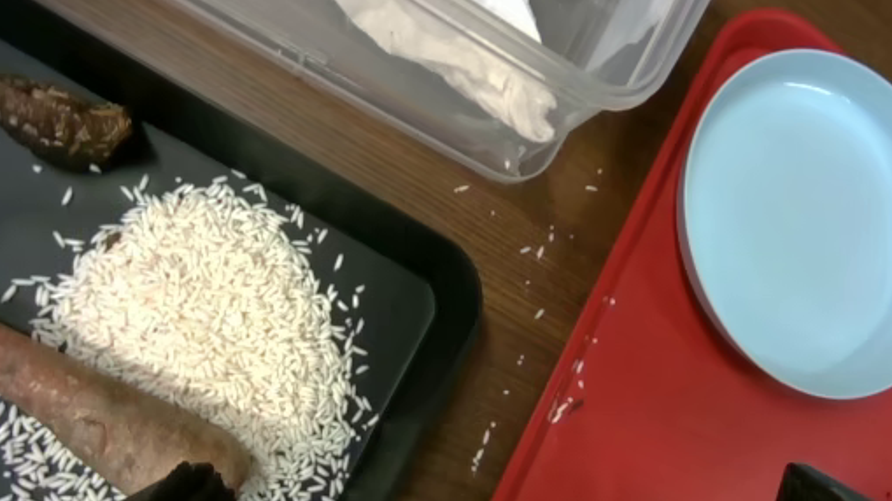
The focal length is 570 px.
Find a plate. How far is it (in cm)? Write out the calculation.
Pixel: (821, 223)
Edges: (820, 51), (820, 395)
Size in the image = 395 - 51 = 344 px
Actual size: about 18.3 cm
Depth = focal length * actual size / size in the image = 570 * 18.3 / 344 = 30.3 cm
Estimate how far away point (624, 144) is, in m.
0.288
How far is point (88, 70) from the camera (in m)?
0.205
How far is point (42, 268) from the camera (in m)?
0.207
